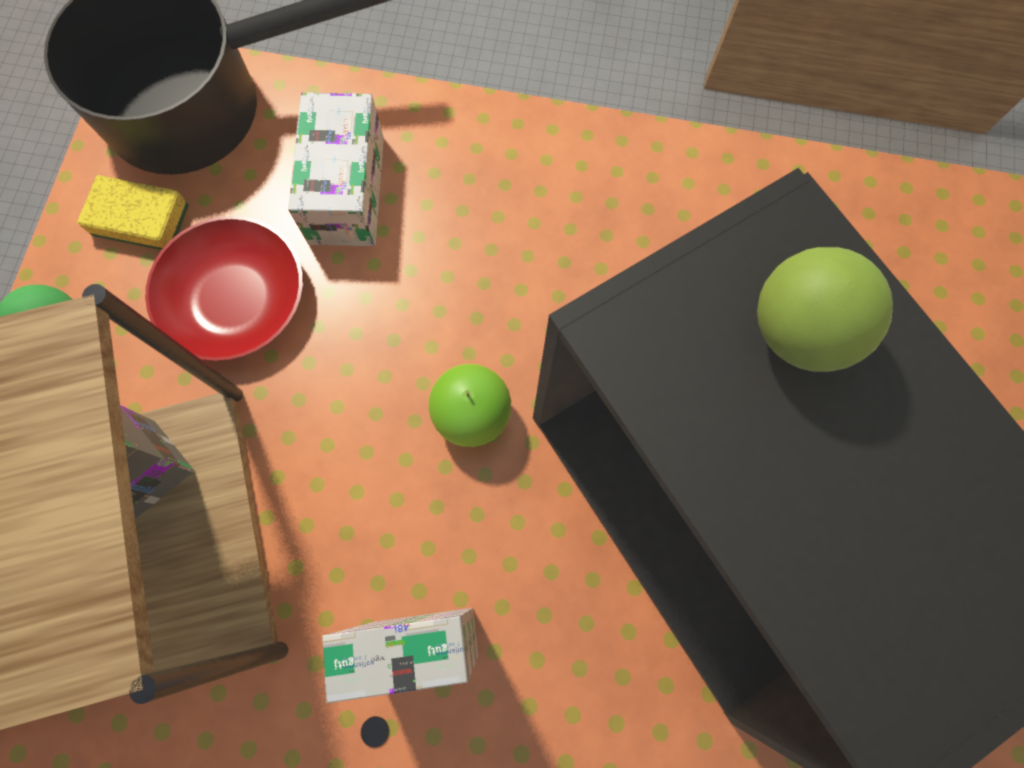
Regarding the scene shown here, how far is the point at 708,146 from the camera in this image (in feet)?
2.498

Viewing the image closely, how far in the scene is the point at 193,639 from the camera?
609 mm

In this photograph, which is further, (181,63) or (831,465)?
(181,63)

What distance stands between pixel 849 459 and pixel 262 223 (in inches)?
22.21

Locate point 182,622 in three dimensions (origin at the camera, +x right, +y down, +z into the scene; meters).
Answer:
(-0.281, 0.204, 0.612)

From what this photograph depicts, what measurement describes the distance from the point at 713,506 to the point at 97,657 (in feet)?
1.133

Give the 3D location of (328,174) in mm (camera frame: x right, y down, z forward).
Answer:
(-171, -195, 668)

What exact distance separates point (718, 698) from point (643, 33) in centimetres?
171.4

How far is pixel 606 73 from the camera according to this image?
5.952ft

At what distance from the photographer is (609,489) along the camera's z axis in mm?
651

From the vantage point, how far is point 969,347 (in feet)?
2.304

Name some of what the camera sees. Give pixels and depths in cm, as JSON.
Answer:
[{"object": "sponge", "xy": [132, 212], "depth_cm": 70.4}]

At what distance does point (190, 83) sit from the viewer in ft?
2.534

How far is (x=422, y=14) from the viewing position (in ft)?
6.098

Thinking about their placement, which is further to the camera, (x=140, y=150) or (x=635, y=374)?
(x=140, y=150)

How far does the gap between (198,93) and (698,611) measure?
652 millimetres

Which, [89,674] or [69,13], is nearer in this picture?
[89,674]

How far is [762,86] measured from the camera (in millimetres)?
1756
